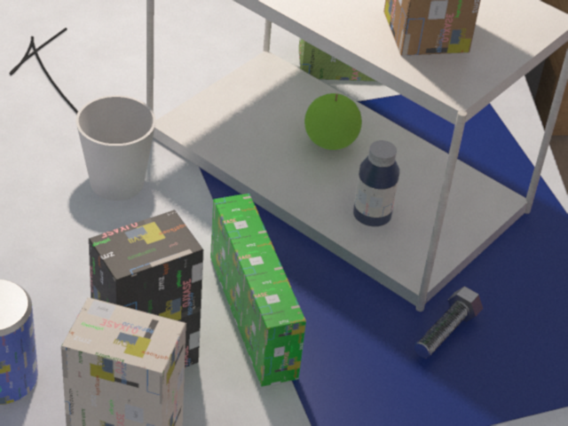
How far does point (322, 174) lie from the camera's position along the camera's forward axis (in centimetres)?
153.4

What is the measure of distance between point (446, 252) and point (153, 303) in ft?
1.242

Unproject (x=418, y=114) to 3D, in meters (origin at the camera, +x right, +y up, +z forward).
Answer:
(0.172, 0.127, 1.658)

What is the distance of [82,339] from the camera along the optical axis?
111.0cm

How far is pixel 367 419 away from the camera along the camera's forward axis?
1.298 metres

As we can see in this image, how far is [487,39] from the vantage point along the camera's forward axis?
1314mm

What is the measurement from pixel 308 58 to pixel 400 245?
335 mm

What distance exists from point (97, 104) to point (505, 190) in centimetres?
48.9

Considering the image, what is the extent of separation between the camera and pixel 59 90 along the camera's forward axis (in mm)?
1634

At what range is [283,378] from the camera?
1.318m

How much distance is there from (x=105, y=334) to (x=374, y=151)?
1.417ft

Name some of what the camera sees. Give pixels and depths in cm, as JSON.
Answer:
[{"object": "bolt", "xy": [449, 320], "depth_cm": 137.1}, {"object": "box", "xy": [256, 290], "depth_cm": 129.0}]

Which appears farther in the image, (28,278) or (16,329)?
(28,278)

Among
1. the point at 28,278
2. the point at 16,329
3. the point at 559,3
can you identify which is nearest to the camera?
the point at 16,329

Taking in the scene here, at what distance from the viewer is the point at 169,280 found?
1225 millimetres

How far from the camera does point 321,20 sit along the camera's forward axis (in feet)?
4.318

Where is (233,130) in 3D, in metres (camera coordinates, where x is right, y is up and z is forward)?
(-0.061, 0.101, 1.581)

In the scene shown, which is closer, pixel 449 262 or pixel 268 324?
pixel 268 324
